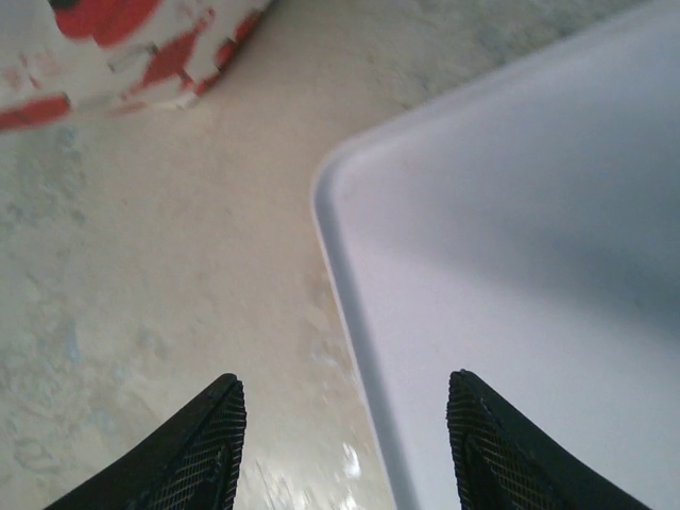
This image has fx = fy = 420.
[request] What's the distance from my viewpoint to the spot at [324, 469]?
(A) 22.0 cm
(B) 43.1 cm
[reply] (A) 22.0 cm
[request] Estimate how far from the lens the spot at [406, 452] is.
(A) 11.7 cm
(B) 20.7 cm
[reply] (B) 20.7 cm
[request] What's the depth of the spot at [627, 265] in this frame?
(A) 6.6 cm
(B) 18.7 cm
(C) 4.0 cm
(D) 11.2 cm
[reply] (B) 18.7 cm
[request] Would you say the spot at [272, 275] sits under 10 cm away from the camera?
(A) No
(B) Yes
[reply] (A) No
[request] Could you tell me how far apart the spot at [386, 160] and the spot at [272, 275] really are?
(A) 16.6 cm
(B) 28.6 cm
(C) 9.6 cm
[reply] (C) 9.6 cm
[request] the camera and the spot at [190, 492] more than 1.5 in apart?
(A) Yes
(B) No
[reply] (A) Yes
